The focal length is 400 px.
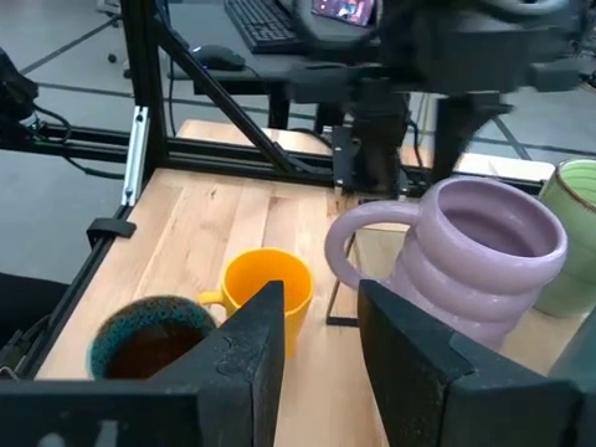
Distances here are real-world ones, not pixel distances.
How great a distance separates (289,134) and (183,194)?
27.8 cm

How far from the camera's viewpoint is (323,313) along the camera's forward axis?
486 mm

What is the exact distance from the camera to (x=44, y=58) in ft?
9.90

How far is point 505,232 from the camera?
272 millimetres

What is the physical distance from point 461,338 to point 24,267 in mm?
1766

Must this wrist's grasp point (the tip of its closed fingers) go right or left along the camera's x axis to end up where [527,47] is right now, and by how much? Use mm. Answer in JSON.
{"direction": "right", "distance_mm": 109}

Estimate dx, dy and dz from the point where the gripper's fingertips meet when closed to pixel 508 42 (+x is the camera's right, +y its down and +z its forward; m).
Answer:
(0.099, -0.111, 0.098)

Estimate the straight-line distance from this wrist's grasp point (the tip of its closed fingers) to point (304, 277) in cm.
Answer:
29.5

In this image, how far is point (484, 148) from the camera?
2.62m

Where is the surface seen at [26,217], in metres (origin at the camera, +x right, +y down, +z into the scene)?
(-1.161, -0.024, 1.683)

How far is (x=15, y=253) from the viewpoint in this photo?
5.007 feet

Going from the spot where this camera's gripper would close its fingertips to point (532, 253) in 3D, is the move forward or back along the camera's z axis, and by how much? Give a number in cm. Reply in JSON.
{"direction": "forward", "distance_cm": 14.1}

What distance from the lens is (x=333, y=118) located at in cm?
97.3

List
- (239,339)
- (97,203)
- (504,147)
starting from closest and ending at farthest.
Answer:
(239,339) < (97,203) < (504,147)

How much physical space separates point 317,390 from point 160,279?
22.8 centimetres

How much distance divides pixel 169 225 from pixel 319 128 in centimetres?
54.3

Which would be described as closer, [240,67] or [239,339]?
[239,339]

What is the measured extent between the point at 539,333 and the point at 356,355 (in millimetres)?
190

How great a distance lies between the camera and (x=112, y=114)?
98.03 inches

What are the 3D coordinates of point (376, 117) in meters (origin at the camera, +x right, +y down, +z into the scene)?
(0.052, -0.071, 0.270)

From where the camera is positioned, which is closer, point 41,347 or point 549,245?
point 549,245

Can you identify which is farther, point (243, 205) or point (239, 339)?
point (243, 205)

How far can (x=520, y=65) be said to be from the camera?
213mm

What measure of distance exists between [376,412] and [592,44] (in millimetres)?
4879

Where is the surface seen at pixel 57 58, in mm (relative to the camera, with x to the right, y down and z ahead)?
(-1875, -1284, 3081)

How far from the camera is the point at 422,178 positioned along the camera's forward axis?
693mm

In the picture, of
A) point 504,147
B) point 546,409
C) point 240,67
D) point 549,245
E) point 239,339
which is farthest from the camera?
point 504,147
